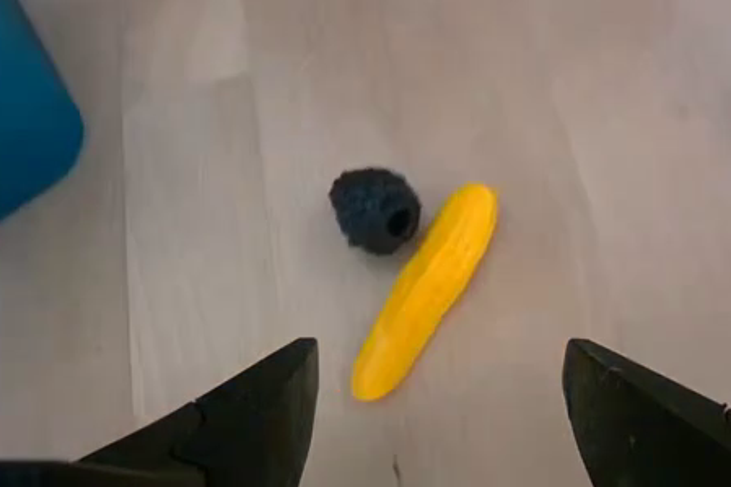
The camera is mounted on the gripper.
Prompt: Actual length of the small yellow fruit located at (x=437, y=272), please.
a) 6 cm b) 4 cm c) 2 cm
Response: a) 6 cm

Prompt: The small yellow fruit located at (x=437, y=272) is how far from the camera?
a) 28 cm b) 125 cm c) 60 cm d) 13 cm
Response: d) 13 cm

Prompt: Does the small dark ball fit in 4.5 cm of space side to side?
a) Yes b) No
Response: a) Yes

